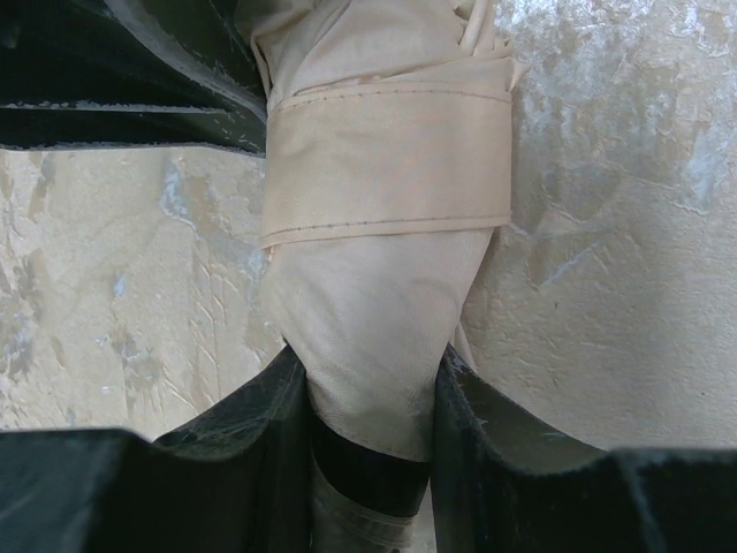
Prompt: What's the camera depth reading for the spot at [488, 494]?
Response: 0.067 metres from the camera.

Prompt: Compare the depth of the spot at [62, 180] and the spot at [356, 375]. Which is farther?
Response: The spot at [62, 180] is further away.

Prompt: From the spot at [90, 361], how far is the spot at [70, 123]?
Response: approx 0.132 metres

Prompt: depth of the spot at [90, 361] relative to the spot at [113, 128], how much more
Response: Around 0.093 metres deeper.

